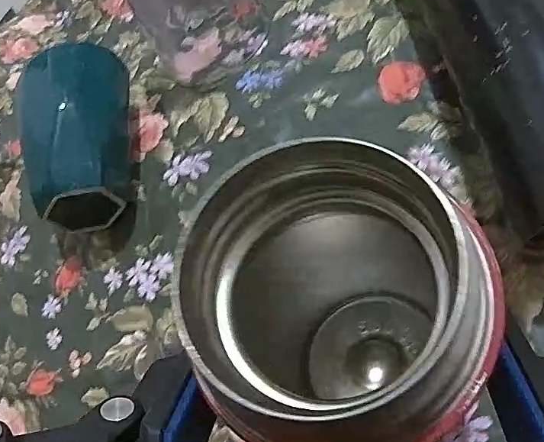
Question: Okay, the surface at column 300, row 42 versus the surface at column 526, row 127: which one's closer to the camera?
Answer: the surface at column 526, row 127

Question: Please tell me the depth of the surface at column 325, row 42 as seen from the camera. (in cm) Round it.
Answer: 25 centimetres

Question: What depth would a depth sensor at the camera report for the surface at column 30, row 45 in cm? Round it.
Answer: 52 centimetres

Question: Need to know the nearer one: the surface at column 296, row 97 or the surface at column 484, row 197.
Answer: the surface at column 484, row 197

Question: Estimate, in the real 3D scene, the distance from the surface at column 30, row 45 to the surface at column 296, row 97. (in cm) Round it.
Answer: 46 centimetres

